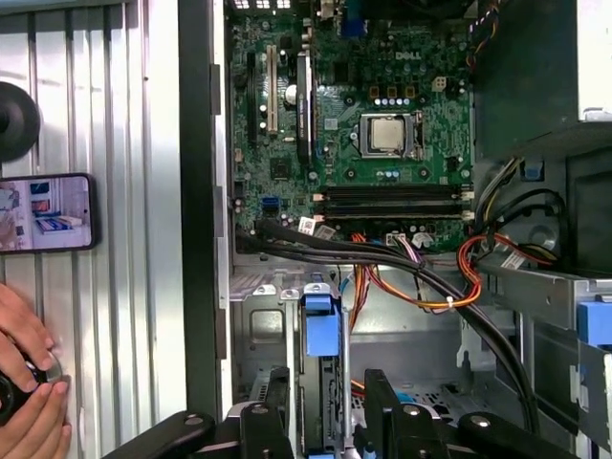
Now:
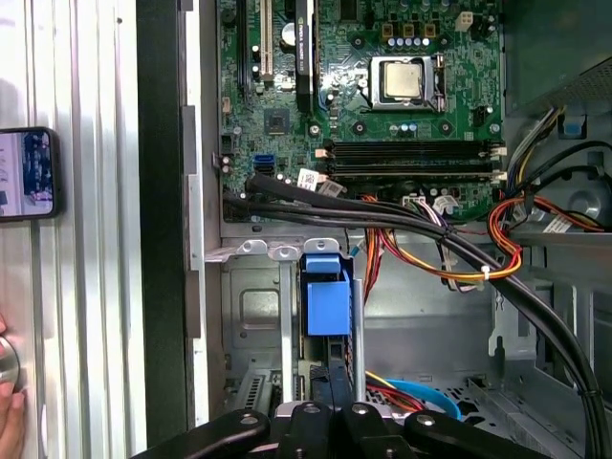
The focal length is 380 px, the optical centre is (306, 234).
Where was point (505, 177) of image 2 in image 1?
[473, 216]
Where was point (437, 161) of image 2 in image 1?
[416, 201]
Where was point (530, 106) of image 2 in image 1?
[494, 156]
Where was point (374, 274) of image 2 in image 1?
[362, 300]
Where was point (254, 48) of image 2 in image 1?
[262, 107]
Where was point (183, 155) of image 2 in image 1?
[213, 223]
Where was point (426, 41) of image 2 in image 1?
[406, 101]
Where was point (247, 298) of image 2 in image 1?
[255, 317]
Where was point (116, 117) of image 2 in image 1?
[143, 162]
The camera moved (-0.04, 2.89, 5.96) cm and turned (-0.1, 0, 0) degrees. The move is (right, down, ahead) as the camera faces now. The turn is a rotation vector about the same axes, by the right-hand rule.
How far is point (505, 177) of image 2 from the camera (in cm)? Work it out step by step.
Same point in image 1: (473, 216)
Lens distortion: small
Without the rotation = (473, 216) rotated by (0.1, 0, 0) degrees = (473, 215)
Shift in y = 215 - 177 = 38 px
Pixels from centre = 215 - 234 = -19 px
Depth = (focal length × move down - pixels from centre × move ahead) / shift = (380 × 2.89 - (-19) × 5.96) / 38 = (1098.2 - (-113.24)) / 38 = 1211.44 / 38 = 31.9 cm
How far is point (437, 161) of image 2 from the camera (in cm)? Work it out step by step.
Same point in image 1: (416, 201)
Lens distortion: small
Without the rotation = (416, 201) rotated by (0.1, 0, 0) degrees = (416, 200)
Shift in y = 200 - 161 = 39 px
Pixels from centre = 200 - 234 = -34 px
Depth = (focal length × move down - pixels from centre × move ahead) / shift = (380 × 2.89 - (-34) × 5.96) / 39 = (1098.2 - (-202.64)) / 39 = 1300.84 / 39 = 33.4 cm
